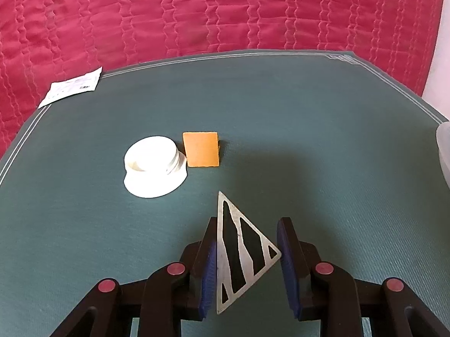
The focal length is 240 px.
toward the orange block @ [200, 144], the camera-relative depth direction for the black-and-white striped triangle @ [245, 253]: farther
the white paper @ [88, 82] is the destination; in depth from the camera, the black-and-white striped triangle @ [245, 253] goes farther
With respect to the black-and-white striped triangle @ [245, 253], the white paper @ [88, 82] is positioned to the left in the frame.
If the robot picked up the white paper @ [88, 82], it would carry it to the orange block @ [200, 144] by moving it to the right in the frame.
The vertical direction in the picture that takes the orange block @ [200, 144] to the black-and-white striped triangle @ [245, 253] is down.
